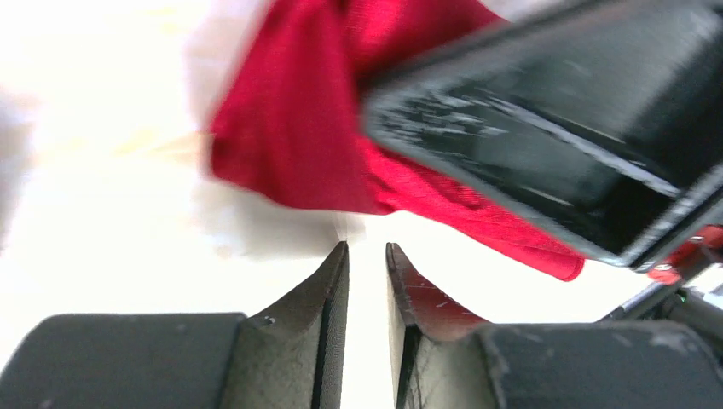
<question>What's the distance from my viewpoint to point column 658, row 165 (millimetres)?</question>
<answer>88</answer>
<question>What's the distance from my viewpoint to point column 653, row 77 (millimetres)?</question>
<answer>82</answer>
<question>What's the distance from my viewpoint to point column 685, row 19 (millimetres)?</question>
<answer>75</answer>
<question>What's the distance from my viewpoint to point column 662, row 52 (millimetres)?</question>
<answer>79</answer>
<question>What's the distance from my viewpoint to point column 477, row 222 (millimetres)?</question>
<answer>159</answer>
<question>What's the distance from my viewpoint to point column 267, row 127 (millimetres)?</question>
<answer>107</answer>
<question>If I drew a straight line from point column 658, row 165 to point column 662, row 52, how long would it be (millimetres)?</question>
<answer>26</answer>
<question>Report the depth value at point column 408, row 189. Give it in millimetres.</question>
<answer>125</answer>
